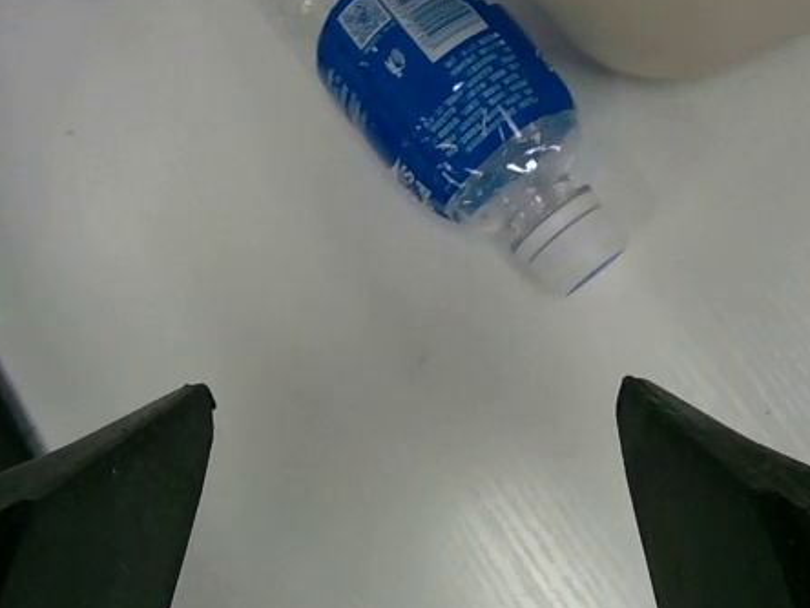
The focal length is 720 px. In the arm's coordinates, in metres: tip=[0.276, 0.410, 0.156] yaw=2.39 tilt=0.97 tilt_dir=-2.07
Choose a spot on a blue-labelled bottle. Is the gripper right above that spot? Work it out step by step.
Blue-labelled bottle: pixel (429, 68)
Where the gripper would land: (544, 370)
Error right in the picture ≈ -0.018 m
Error up in the picture ≈ 0.093 m
Picture right, in the arm's axes = (cos(yaw), sin(yaw)) = (cos(2.39), sin(2.39)) = (-0.731, 0.683)
Picture up, in the arm's axes = (-sin(yaw), cos(yaw)) = (-0.683, -0.731)
Move = error right × picture right + error up × picture up = -0.018 × (-0.731, 0.683) + 0.093 × (-0.683, -0.731) = (-0.050, -0.080) m
Goal = tip + move = (0.276, 0.410) + (-0.050, -0.080) = (0.226, 0.330) m
Length of the move = √((-0.050)² + (-0.080)²) = 0.094 m
Lined up (within 0.02 m)? 0.094 ≥ 0.02, so no
